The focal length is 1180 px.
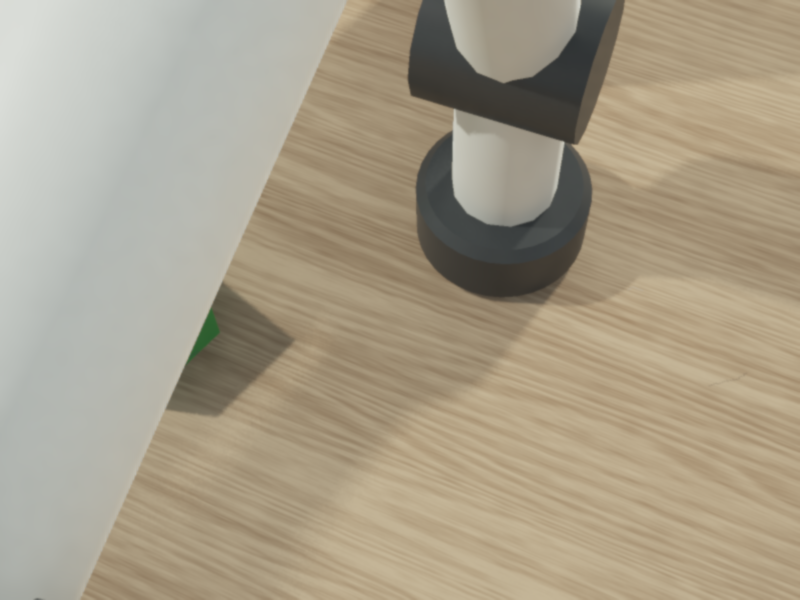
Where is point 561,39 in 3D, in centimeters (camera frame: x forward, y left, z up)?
(36.4, -5.0, 8.0)

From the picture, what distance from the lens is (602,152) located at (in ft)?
1.716

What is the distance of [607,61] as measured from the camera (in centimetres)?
41.2

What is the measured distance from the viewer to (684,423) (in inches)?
18.13

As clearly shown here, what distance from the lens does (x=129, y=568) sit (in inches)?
17.26

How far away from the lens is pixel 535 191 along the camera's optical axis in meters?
0.448

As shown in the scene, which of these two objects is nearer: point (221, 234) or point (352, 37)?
point (221, 234)

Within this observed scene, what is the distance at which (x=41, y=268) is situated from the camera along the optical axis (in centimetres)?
12.7

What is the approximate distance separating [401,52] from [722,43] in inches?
5.89

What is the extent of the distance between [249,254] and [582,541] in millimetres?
182

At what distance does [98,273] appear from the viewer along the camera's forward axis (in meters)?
0.130

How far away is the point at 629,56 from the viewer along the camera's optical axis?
549mm

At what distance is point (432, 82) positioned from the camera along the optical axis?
39.3 cm

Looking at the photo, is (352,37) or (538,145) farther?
(352,37)

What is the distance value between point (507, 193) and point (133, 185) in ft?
1.056

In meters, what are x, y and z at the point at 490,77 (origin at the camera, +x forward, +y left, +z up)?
(0.382, -0.029, 0.072)

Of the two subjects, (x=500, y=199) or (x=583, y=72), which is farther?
(x=500, y=199)

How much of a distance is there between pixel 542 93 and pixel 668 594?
0.615 feet

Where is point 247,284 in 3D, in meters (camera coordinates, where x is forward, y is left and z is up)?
(0.495, 0.064, 0.006)

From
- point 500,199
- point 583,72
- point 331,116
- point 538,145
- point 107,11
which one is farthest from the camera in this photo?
point 331,116

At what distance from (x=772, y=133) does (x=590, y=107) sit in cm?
15.5

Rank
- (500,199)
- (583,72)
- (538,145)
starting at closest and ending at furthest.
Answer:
(583,72) < (538,145) < (500,199)
